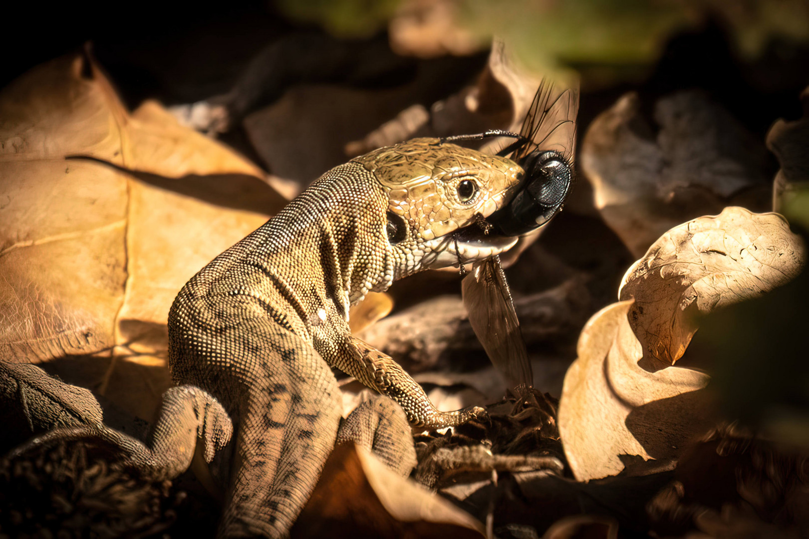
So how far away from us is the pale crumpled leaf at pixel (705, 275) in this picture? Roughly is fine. 0.06 meters
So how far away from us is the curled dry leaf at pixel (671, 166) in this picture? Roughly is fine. 0.09 meters
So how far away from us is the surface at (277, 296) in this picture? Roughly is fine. 0.07 meters
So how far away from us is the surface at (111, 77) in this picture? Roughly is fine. 0.10 meters
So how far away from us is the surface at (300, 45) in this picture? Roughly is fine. 0.10 meters
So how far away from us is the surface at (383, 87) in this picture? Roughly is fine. 0.11 meters
